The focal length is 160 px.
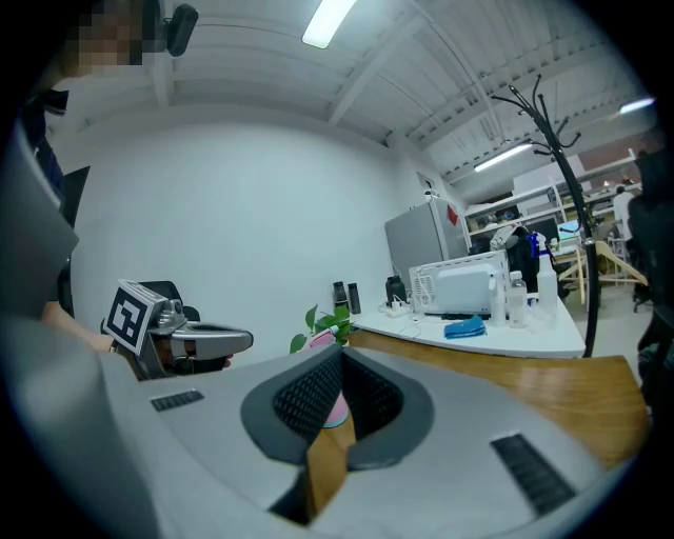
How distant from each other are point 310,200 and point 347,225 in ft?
1.144

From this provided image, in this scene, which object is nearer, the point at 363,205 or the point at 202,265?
the point at 202,265

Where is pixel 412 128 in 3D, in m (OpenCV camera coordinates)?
(0.993, -1.867, 1.606)

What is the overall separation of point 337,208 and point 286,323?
928mm

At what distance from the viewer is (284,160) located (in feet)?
3.483

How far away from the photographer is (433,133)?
5.258 ft

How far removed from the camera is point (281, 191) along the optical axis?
1.023 metres

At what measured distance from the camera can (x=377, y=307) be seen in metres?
1.138

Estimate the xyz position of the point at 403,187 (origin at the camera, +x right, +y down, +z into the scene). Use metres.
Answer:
(0.788, -0.963, 1.707)

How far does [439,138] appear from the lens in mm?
1565

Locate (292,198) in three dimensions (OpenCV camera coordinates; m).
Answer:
(-0.327, -0.498, 1.056)

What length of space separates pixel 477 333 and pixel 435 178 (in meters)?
2.267

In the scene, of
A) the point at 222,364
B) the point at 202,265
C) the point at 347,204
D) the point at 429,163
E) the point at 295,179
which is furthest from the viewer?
the point at 429,163

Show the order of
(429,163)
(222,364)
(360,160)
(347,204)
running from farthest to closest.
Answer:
(429,163) → (360,160) → (347,204) → (222,364)

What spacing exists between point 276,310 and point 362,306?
0.645 m

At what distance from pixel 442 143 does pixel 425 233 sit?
203.9cm

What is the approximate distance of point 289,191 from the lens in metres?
1.051

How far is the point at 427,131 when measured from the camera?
1615 millimetres

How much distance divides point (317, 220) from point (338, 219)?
0.182 meters

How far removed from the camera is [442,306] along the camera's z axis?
25.01 inches

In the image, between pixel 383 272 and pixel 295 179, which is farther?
pixel 383 272

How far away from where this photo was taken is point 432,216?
1033 mm

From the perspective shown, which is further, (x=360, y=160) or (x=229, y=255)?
(x=360, y=160)
